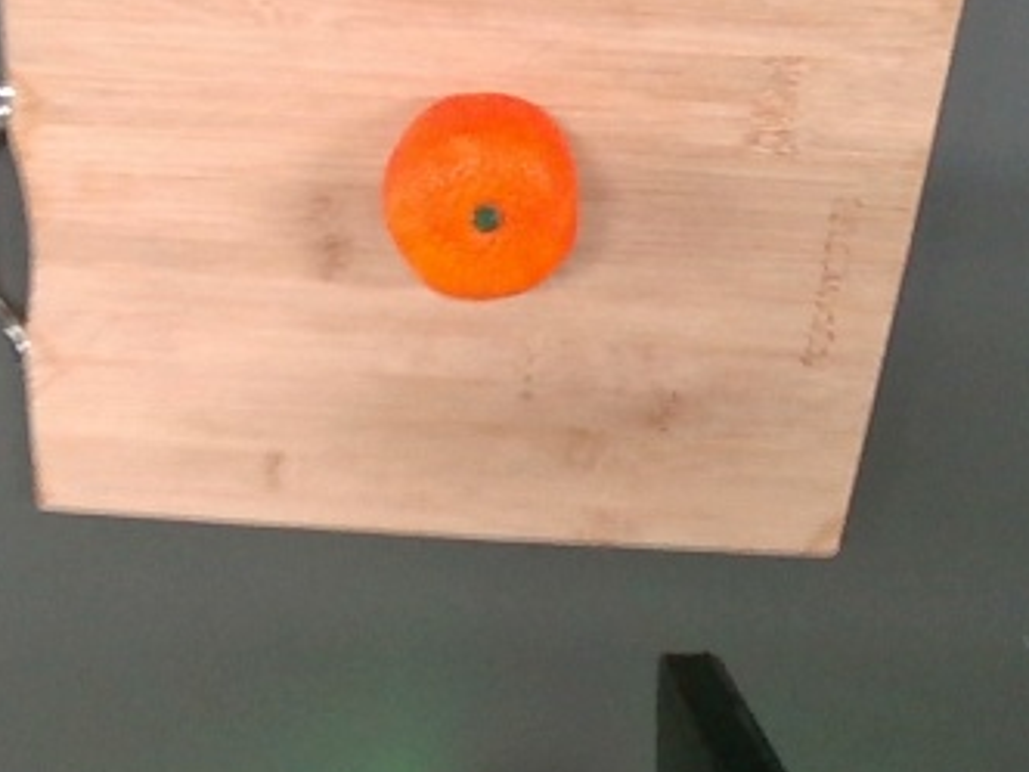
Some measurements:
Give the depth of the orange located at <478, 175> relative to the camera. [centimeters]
~37.9 centimeters.
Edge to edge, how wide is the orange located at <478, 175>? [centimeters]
~6.1 centimeters.
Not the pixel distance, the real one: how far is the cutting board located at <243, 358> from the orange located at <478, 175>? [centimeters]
~13.8 centimeters.
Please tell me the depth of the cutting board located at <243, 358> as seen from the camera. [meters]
~0.468 meters.
